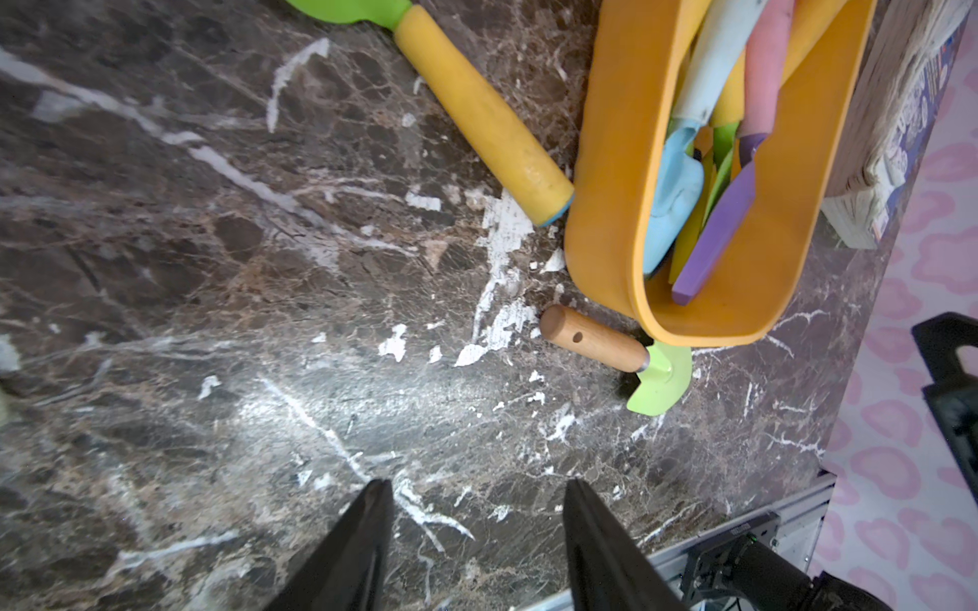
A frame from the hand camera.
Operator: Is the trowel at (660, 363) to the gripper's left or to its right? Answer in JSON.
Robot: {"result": "right"}
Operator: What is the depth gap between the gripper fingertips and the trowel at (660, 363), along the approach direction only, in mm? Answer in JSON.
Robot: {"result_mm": 151}
